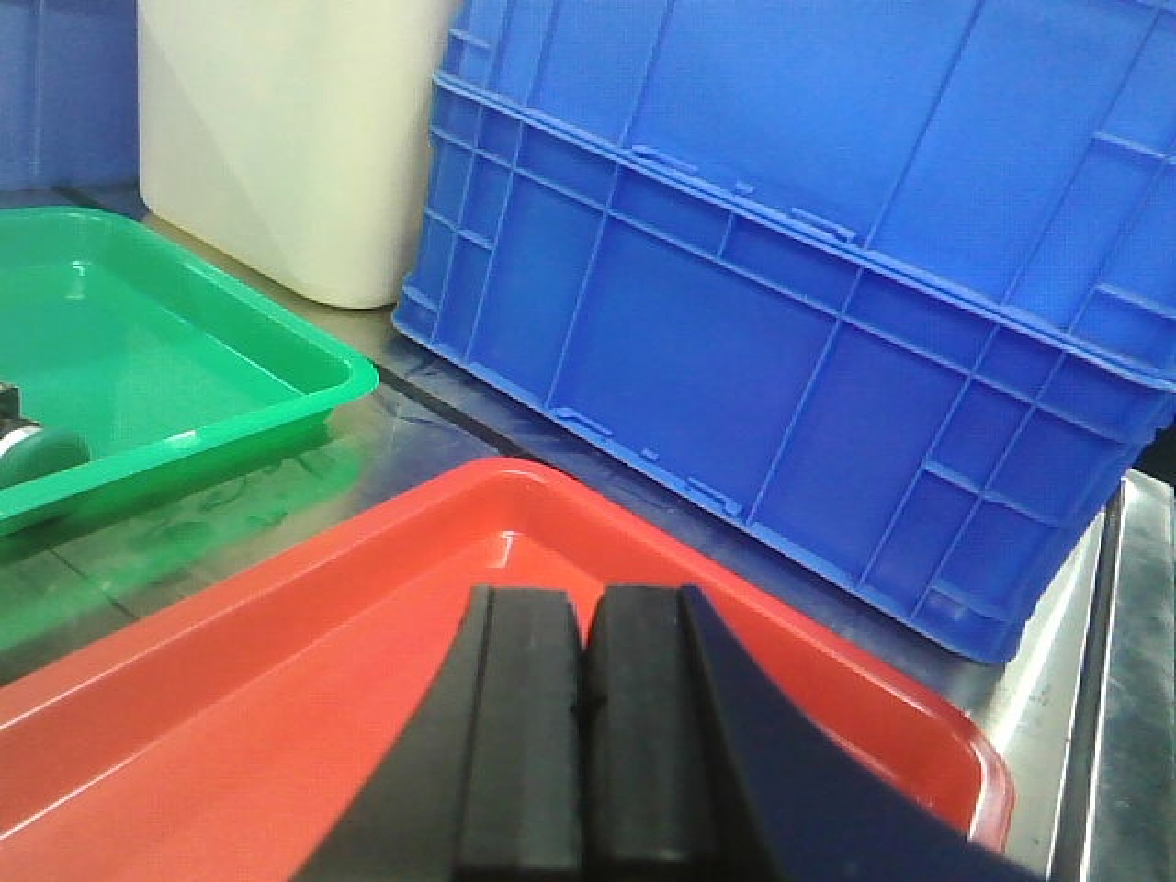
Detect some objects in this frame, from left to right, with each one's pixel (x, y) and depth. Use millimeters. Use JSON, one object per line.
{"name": "blue plastic crate", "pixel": [68, 94], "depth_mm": 629}
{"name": "green tray", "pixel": [114, 335], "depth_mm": 502}
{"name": "red tray", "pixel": [221, 734], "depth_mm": 300}
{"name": "white plastic container", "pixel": [285, 136], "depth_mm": 561}
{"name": "blue plastic crate", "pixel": [938, 458], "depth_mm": 436}
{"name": "blue plastic crate", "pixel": [1018, 157], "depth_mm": 389}

